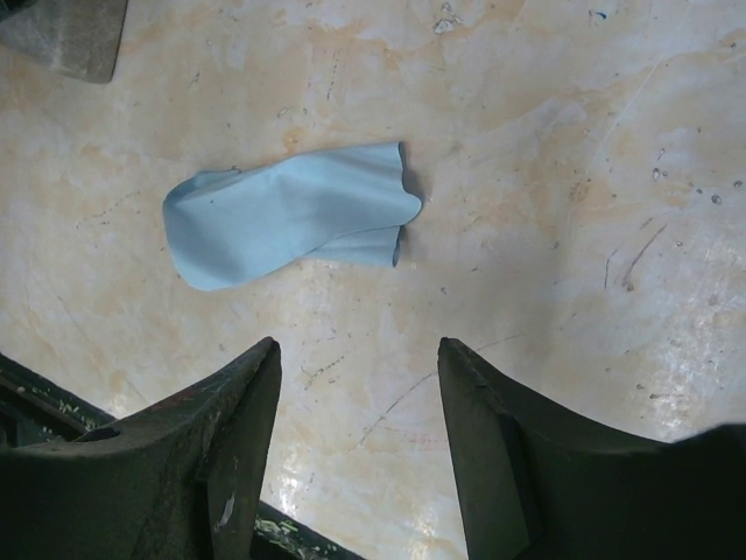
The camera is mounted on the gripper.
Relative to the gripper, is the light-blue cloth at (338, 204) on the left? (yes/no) yes
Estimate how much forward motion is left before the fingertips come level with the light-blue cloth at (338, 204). about 8.5 cm
